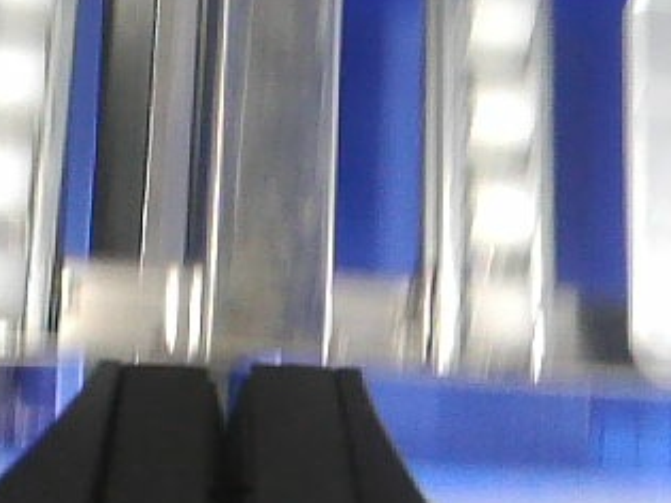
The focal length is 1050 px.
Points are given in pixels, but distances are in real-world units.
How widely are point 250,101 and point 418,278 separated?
0.277ft

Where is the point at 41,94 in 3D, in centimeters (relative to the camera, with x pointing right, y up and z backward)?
(-9.6, 5.1, -33.4)

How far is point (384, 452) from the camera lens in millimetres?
105

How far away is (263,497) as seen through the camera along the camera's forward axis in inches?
3.67

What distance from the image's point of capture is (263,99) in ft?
1.086

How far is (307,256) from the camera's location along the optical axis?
32.7cm

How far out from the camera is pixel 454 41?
0.374 meters

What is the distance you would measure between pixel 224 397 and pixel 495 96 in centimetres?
27.4

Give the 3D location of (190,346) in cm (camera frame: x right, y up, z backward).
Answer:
(-4.6, -3.0, -33.2)

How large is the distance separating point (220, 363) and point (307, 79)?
0.327 ft

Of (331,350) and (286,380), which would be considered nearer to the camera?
(286,380)

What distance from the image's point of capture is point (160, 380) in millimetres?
112

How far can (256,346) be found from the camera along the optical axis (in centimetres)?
31.9

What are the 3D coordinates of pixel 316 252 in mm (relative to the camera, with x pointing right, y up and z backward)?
(-6, 0, -329)

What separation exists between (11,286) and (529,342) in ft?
0.558

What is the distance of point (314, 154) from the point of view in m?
0.332

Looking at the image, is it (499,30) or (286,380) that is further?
(499,30)

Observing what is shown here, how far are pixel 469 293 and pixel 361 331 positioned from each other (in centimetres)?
3.9

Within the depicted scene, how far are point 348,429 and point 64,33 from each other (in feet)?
0.876

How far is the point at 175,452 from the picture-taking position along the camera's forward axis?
0.325ft

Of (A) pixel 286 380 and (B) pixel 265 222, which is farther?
(B) pixel 265 222
